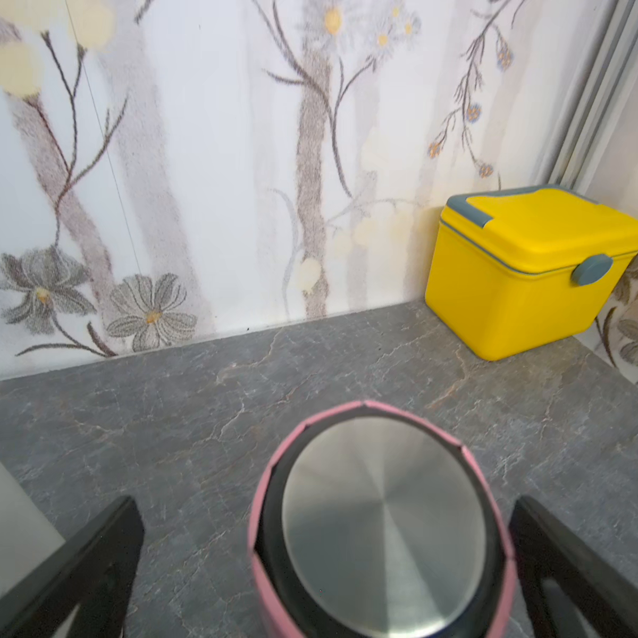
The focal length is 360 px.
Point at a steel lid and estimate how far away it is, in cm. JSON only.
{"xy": [383, 510], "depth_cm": 8.3}
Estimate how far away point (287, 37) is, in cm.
34.5
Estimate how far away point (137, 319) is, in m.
0.432
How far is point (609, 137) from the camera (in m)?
0.491
